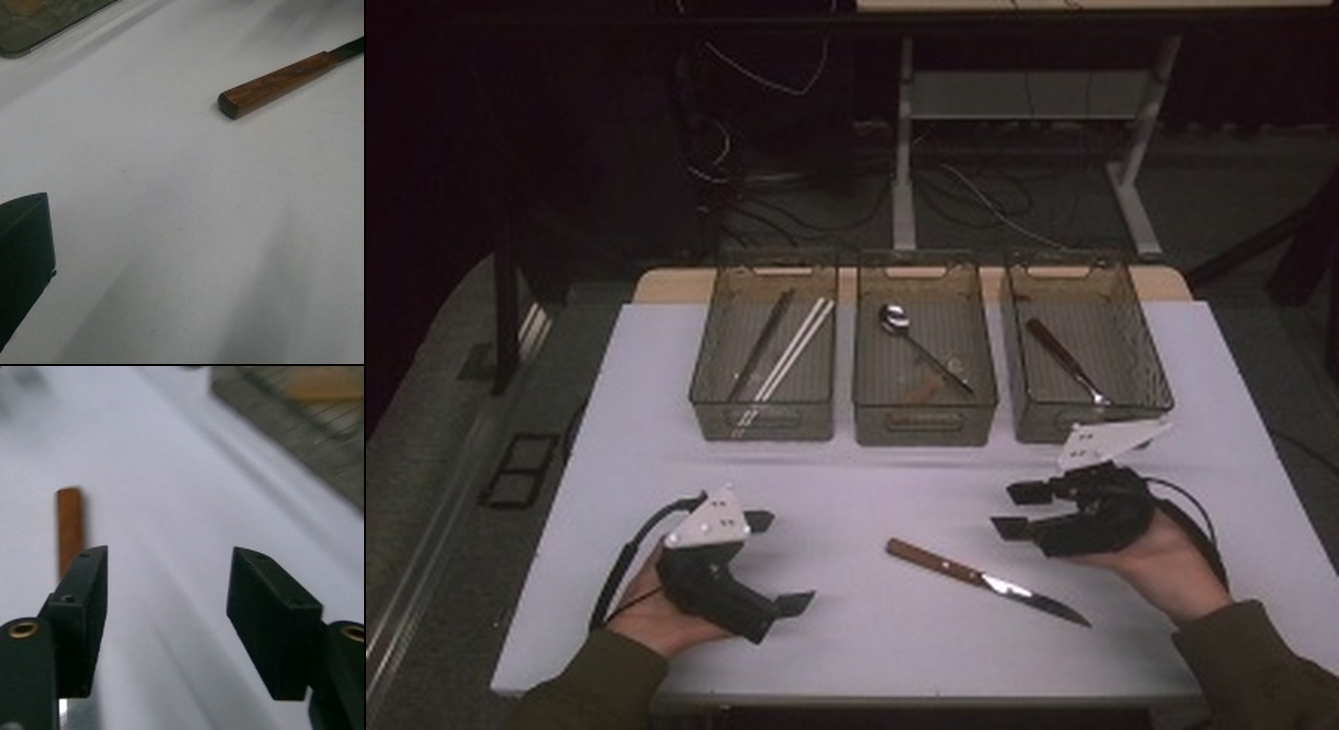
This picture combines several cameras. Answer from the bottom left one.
Operator: What's the camera depth reading for the knife handle @ column 69, row 519? No need to be exact.
Robot: About 18 centimetres.
Operator: Checking: how far is the surface at column 206, row 613 from my camera right now? No need to be exact.
Robot: About 16 centimetres.
Operator: Assess if the surface at column 69, row 560 is at a larger distance from the camera than the surface at column 316, row 411.
Robot: No.
Operator: Camera distance of the surface at column 291, row 519? No need to be exact.
Robot: About 19 centimetres.
Operator: I'd like the distance from the camera to the surface at column 118, row 431. No need to be exact.
Robot: About 23 centimetres.
